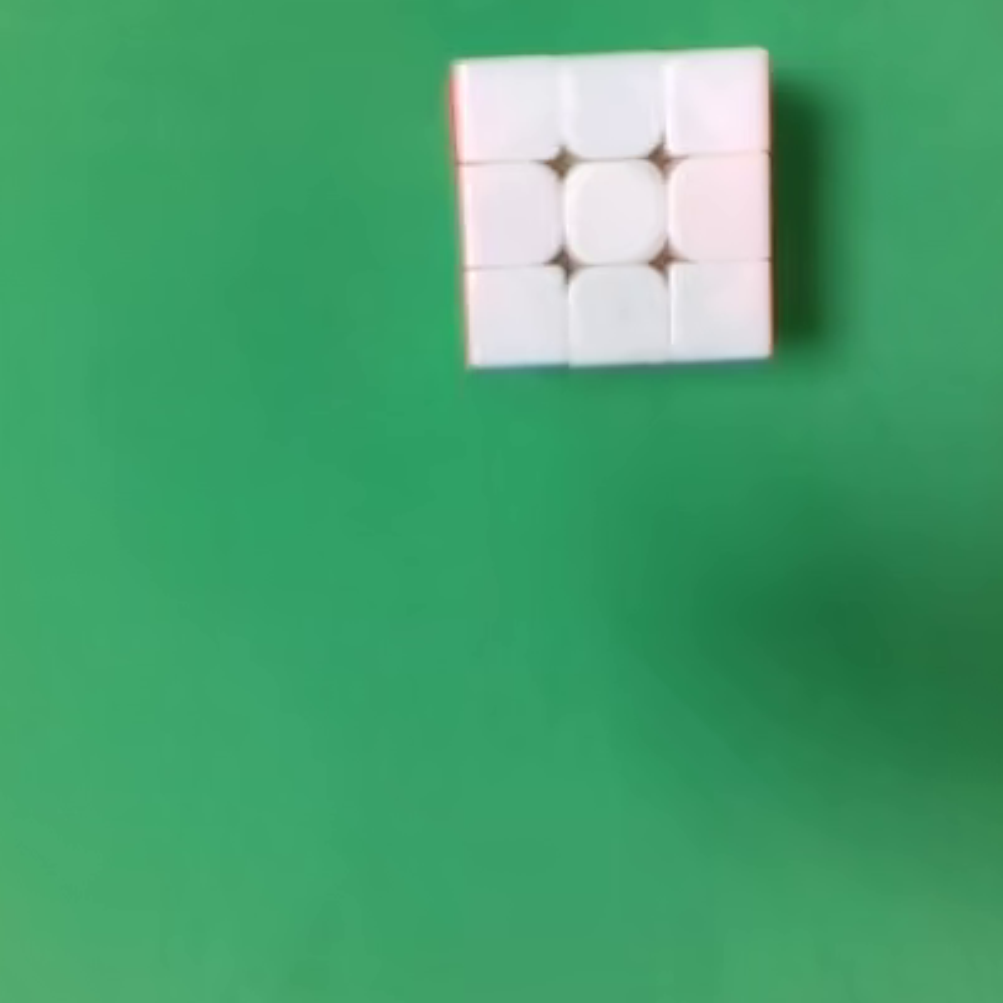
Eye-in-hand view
In the real world, how wide is the cube?
A) 57 mm
B) 196 mm
C) 31 mm
D) 106 mm
Answer: A) 57 mm
How far is the cube from me, looking through this camera?
A) 471 mm
B) 280 mm
Answer: B) 280 mm
